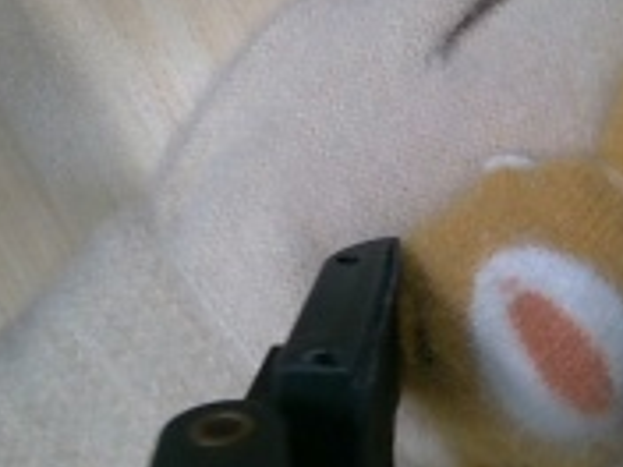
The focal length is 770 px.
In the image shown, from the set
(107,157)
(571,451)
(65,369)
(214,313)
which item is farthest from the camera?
(107,157)

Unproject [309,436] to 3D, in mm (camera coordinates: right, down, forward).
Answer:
(0, 19, 72)

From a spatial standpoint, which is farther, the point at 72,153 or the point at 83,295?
the point at 72,153

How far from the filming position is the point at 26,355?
0.468 ft

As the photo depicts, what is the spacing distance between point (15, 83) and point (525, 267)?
0.14m

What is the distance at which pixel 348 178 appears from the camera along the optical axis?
11.6 centimetres

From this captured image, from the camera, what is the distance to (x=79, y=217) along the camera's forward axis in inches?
6.81

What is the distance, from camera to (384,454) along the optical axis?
0.257 ft

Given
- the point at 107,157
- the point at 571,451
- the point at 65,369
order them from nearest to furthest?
the point at 571,451
the point at 65,369
the point at 107,157

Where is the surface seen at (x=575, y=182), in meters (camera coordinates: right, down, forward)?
(0.031, -0.006, 0.087)

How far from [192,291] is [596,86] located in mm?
68

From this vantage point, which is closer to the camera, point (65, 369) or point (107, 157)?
point (65, 369)

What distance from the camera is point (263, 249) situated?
0.11 meters

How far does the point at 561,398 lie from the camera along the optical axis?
81 mm

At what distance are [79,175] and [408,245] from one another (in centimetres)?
10.2

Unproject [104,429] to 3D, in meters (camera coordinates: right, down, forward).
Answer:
(-0.032, 0.031, 0.130)

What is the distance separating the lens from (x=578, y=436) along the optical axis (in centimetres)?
8.2

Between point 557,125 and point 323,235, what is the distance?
0.03 meters

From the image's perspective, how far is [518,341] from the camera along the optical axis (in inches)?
3.26

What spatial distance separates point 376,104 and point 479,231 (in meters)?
0.04

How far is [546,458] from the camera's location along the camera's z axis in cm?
8.4

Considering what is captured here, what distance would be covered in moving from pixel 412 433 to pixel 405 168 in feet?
0.14

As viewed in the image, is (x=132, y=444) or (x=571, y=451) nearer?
(x=571, y=451)
